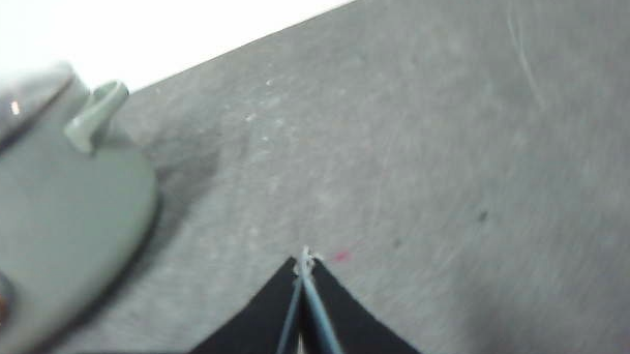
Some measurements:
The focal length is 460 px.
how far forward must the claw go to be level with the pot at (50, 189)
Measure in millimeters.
Around 182 millimeters
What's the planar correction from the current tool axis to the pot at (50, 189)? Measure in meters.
Left 0.176 meters, down 0.053 meters
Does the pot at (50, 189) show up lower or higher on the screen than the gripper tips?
Higher
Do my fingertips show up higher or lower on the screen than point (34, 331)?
Higher
